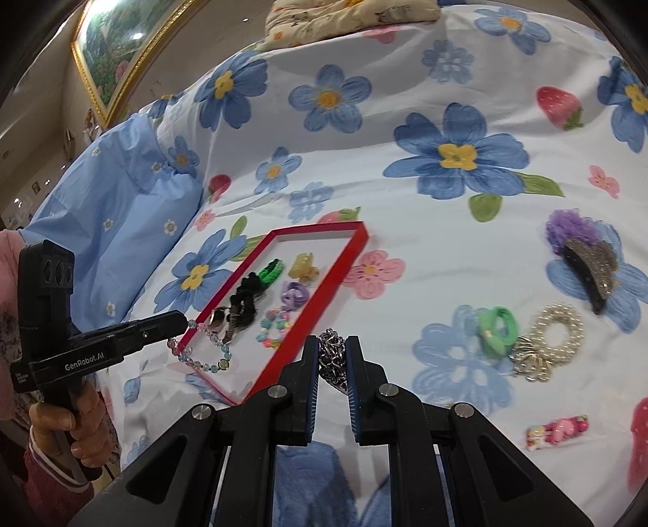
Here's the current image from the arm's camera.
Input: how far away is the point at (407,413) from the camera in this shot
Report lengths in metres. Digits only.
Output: 0.067
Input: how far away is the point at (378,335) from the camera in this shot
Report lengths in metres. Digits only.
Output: 0.245
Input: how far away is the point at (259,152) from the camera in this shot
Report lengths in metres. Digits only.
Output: 0.586
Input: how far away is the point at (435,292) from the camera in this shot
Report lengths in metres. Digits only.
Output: 0.248
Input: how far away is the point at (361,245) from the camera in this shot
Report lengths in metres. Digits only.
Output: 0.347
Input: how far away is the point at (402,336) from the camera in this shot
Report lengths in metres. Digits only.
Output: 0.233
